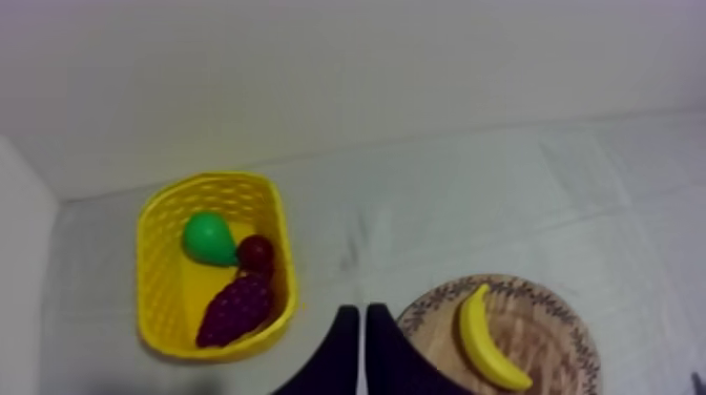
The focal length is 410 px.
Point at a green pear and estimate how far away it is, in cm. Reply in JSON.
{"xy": [209, 236], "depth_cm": 52.0}
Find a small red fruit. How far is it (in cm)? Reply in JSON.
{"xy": [254, 252], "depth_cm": 52.9}
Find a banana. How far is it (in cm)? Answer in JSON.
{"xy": [479, 341], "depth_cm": 48.0}
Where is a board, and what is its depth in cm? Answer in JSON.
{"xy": [545, 335], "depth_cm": 49.2}
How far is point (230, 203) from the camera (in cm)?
54.7
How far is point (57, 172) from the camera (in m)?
0.552
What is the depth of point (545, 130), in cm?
70.7
